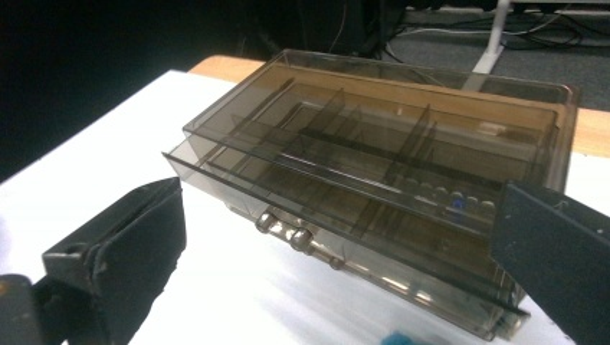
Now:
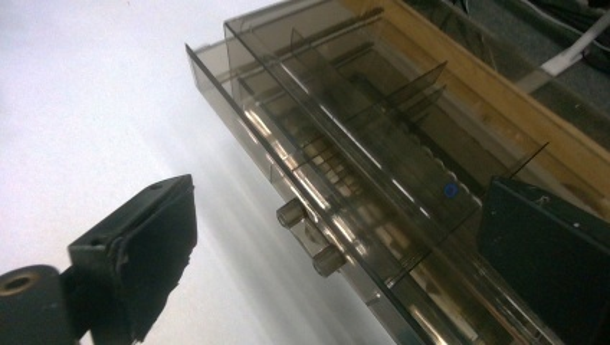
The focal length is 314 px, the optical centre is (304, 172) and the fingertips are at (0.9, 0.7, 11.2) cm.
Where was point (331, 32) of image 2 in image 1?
[262, 106]
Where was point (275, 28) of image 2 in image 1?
[218, 118]
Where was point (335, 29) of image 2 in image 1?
[265, 103]
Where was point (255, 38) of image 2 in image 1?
[207, 129]
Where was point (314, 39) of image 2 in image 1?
[252, 116]
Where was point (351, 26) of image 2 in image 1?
[275, 97]
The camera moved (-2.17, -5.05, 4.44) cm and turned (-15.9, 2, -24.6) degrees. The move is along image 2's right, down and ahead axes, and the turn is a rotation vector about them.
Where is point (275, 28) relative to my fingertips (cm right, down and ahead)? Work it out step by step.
Match in image 1: (218, 118)
Lens distortion: small
With the camera's turn undone = (218, 118) rotated by (15.9, -2, 24.6) degrees = (250, -16)
Shift in y = -16 - 28 = -44 px
Pixels from centre = -16 - 172 = -188 px
Depth = (focal length * move down - pixels from centre * move ahead) / shift = (314 * (-5.05) - (-188) * 4.44) / (-44) = (-1585.7 - (-834.72)) / (-44) = -750.98 / (-44) = 17.1 cm
Right of the camera = (x - centre x) * depth / focal length = (275 - 304) * 17.1 / 314 = -1.6 cm
Down from the camera = (y - centre y) * depth / focal length = (28 - 172) * 17.1 / 314 = -7.8 cm
From the fingertips = (right, down, depth) - fingertips = (-1.6, -7.8, 17.1) - (0.9, 0.7, 11.2) = (-2.5, -8.5, 5.9) cm
Between the fingers? no
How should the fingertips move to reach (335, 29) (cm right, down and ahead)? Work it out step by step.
Match in image 1: (265, 103)
Lens distortion: small
With the camera's turn undone = (265, 103) rotated by (15.9, -2, 24.6) degrees = (305, -9)
Shift in y = -9 - 29 = -38 px
Pixels from centre = -9 - 172 = -181 px
Depth = (focal length * move down - pixels from centre * move ahead) / shift = (314 * (-5.05) - (-181) * 4.44) / (-38) = (-1585.7 - (-803.64)) / (-38) = -782.06 / (-38) = 20.6 cm
Right of the camera = (x - centre x) * depth / focal length = (335 - 304) * 20.6 / 314 = 2.0 cm
Down from the camera = (y - centre y) * depth / focal length = (29 - 172) * 20.6 / 314 = -9.4 cm
From the fingertips = (right, down, depth) - fingertips = (2.0, -9.4, 20.6) - (0.9, 0.7, 11.2) = (1.1, -10.1, 9.4) cm
Between the fingers? no
